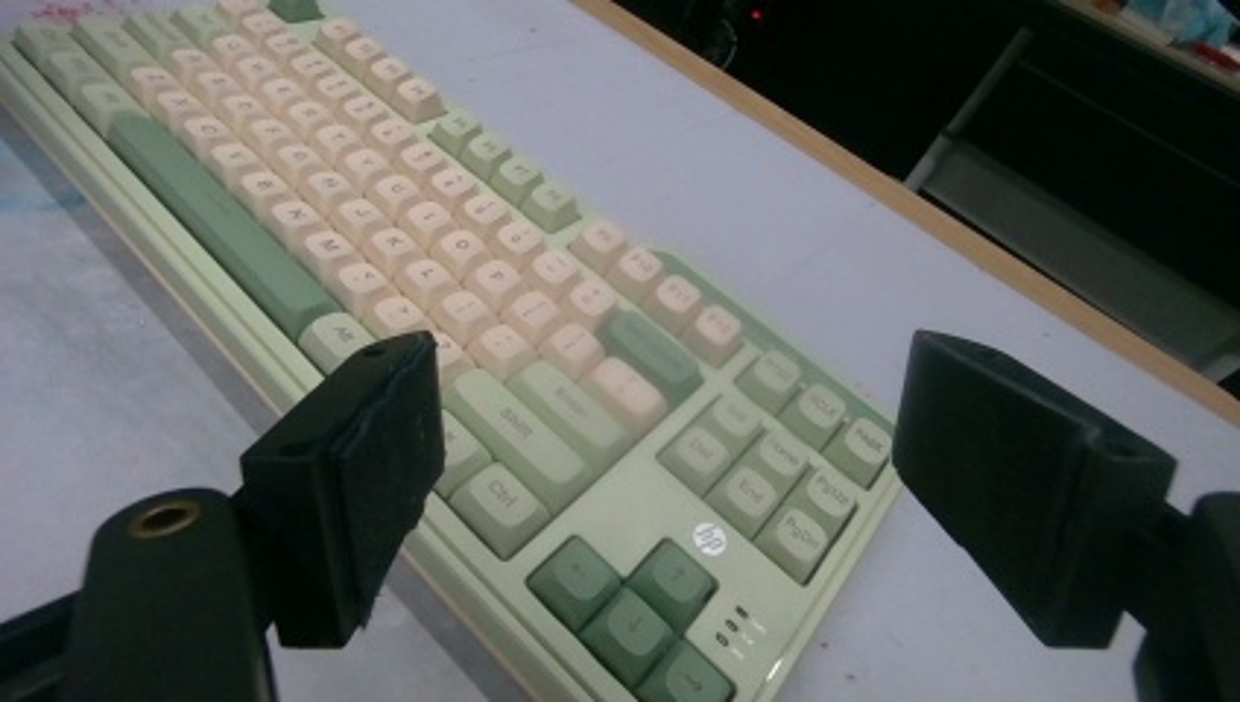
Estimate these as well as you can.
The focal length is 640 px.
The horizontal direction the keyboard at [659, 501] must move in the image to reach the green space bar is left.
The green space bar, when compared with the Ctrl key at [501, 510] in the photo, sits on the left.
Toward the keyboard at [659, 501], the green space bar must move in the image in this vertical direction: down.
